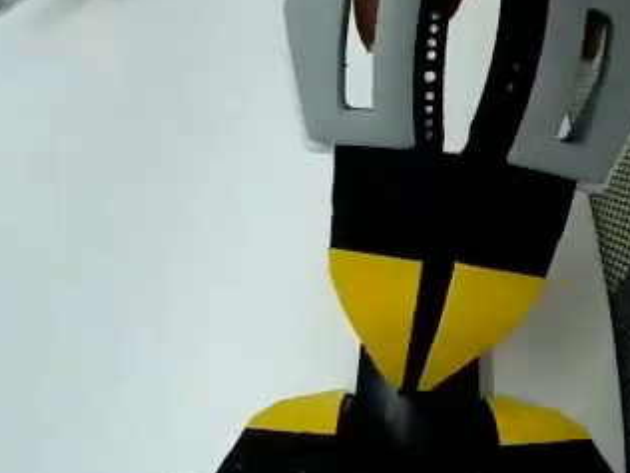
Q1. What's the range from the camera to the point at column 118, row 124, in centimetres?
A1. approx. 26.1 cm

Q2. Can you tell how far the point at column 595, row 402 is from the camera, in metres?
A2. approx. 0.118 m

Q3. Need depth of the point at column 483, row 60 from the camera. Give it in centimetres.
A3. approx. 22.7 cm

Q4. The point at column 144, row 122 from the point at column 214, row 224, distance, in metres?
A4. approx. 0.109 m

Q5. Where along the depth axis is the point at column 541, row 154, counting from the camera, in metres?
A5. approx. 0.080 m

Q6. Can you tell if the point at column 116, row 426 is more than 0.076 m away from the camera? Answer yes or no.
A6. yes

